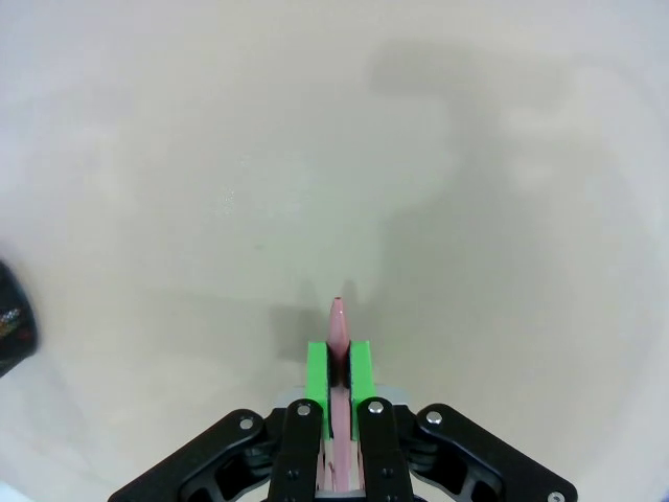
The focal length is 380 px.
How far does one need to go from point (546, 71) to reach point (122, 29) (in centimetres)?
18.6

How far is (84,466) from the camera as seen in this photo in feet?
0.819

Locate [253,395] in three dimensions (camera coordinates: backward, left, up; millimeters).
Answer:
(-190, 43, -72)

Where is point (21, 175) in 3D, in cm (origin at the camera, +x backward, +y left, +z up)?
(-16.4, 18.3, 5.0)

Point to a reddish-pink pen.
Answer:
[339, 324]

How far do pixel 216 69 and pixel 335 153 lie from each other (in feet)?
0.201

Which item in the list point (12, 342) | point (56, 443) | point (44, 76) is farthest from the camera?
point (56, 443)

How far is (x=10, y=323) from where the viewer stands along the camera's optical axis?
176mm

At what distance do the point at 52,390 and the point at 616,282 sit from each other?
36.7cm

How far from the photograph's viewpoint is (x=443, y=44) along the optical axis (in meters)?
0.126

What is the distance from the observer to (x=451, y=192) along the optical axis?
14.5cm

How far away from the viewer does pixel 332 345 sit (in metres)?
0.148

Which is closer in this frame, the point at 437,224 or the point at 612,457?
the point at 437,224

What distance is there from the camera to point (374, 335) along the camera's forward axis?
168 millimetres

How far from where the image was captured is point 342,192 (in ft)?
0.492

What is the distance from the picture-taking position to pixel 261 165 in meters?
0.150

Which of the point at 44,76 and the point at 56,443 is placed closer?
the point at 44,76

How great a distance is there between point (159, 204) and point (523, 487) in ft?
0.572
